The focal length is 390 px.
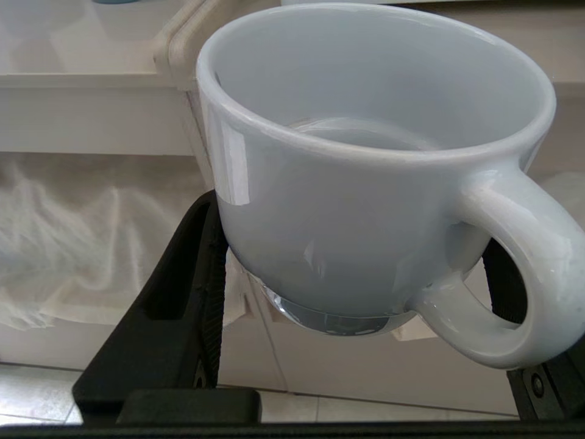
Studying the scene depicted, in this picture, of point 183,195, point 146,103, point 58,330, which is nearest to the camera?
point 146,103

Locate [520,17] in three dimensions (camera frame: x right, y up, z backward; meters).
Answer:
(0.236, 0.208, -0.395)

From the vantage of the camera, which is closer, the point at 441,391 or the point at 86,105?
the point at 86,105

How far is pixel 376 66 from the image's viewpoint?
0.409 feet

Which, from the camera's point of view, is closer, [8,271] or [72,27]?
[72,27]

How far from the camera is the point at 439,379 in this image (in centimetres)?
83.2

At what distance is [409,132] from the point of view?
0.430ft

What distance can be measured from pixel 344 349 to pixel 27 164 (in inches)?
27.53

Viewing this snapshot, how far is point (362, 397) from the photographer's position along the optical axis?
0.98 meters

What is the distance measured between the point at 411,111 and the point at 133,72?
1.104ft

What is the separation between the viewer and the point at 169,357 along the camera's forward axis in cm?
7.2

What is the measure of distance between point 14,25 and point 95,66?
19.5 cm

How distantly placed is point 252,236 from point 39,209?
0.82m

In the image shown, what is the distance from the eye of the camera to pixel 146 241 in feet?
2.42

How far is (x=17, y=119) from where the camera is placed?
464mm

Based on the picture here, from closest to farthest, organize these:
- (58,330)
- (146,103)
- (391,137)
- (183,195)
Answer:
(391,137)
(146,103)
(183,195)
(58,330)

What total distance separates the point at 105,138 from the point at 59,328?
2.085 feet

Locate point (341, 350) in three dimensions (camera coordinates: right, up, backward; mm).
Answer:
(99, -259, -788)

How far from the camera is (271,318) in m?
0.73

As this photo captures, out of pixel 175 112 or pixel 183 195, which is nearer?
pixel 175 112

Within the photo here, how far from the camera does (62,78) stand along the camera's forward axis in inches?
15.97

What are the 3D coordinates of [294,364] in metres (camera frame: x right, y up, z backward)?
(0.006, -0.319, -0.880)

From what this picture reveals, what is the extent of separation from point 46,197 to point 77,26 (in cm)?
37.6
